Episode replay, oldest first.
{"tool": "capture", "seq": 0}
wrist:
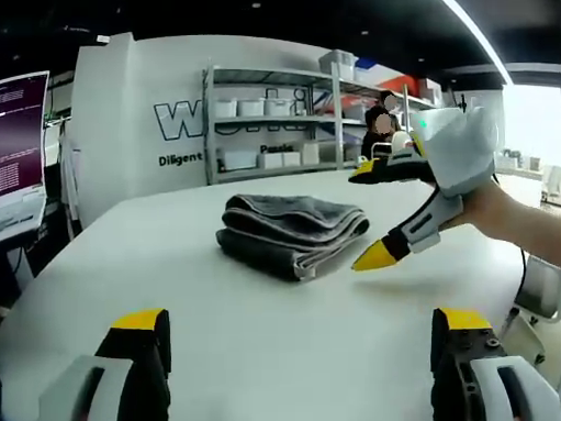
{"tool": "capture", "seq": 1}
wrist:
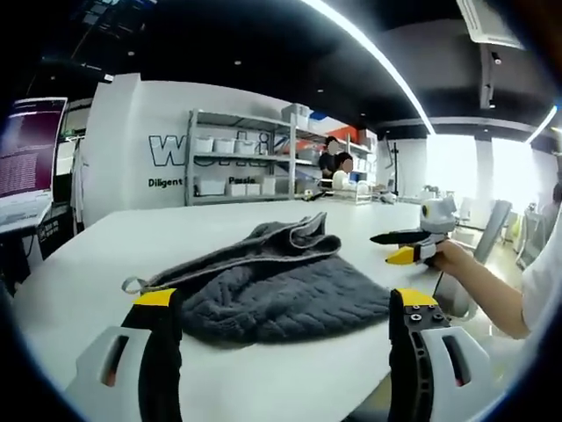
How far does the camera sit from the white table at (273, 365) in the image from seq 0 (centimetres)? The camera is 14 centimetres from the white table at (273, 365) in the image from seq 0.
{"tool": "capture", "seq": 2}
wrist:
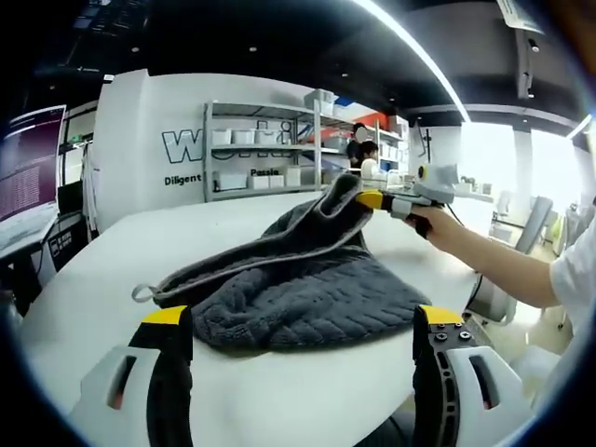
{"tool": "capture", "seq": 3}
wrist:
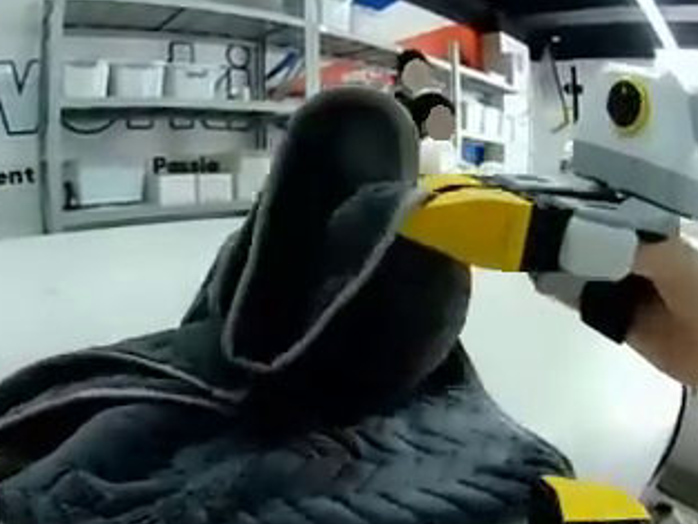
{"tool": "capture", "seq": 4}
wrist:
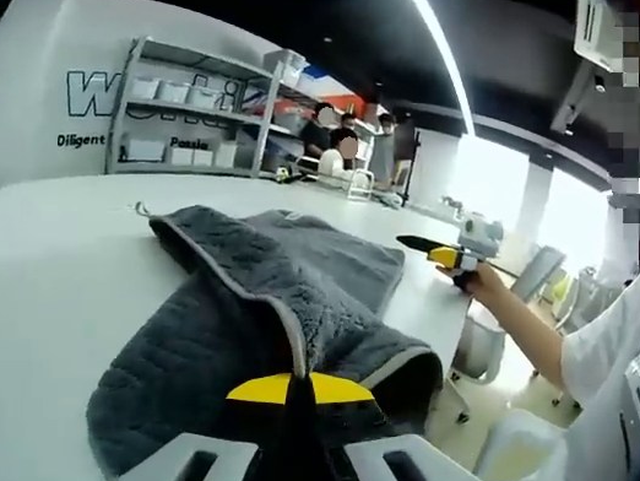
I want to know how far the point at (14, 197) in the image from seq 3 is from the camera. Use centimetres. It's about 219 centimetres away.
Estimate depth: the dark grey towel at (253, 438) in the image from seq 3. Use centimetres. It's roughly 21 centimetres from the lens.
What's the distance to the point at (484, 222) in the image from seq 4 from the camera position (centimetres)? The camera is 41 centimetres from the point at (484, 222) in the image from seq 4.
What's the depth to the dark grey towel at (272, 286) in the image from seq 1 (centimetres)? Roughly 22 centimetres.
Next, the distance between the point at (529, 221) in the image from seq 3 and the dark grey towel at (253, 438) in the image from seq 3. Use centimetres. Approximately 15 centimetres.
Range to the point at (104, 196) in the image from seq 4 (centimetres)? Looks like 47 centimetres.
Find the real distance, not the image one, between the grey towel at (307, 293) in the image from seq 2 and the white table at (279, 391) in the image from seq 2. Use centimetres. Straight line: 11 centimetres.
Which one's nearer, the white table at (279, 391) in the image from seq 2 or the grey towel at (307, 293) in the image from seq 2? The white table is nearer the lens.
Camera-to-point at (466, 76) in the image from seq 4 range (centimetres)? About 302 centimetres.
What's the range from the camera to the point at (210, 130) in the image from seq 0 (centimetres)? Close to 207 centimetres.
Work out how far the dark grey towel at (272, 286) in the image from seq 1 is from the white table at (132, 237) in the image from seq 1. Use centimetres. It comes to 46 centimetres.
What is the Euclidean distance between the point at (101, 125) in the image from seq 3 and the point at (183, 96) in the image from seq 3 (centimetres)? Around 58 centimetres, point to point.
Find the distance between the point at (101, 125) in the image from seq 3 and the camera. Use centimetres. Around 249 centimetres.
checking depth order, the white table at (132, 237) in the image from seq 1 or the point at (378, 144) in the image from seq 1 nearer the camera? I'd say the white table at (132, 237) in the image from seq 1.
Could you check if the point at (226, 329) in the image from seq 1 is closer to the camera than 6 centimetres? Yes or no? No
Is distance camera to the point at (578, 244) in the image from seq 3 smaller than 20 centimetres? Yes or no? Yes
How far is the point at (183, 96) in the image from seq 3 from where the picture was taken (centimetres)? Somewhere near 242 centimetres.
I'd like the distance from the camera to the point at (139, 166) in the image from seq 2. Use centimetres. That's 187 centimetres.
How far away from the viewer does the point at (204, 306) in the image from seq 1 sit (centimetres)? About 15 centimetres.
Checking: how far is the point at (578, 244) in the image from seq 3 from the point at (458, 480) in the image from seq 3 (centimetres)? roughly 11 centimetres
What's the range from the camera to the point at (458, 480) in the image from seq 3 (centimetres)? Somewhere near 19 centimetres.
